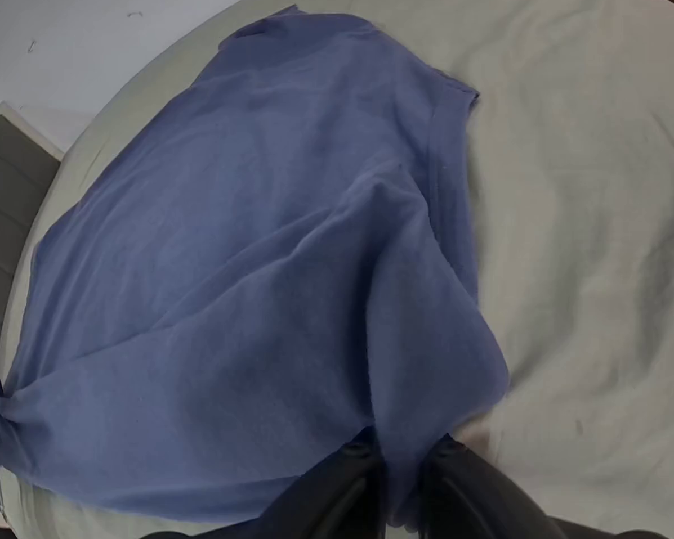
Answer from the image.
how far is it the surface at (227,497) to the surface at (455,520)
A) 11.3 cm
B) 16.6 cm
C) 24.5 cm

A

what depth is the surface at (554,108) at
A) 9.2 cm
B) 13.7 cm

B

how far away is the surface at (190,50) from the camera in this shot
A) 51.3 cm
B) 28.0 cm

A

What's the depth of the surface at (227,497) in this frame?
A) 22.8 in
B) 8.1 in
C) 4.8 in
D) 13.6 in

C

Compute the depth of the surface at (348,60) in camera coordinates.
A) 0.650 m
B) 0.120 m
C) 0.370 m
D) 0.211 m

D

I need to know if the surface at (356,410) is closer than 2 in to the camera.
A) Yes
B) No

B

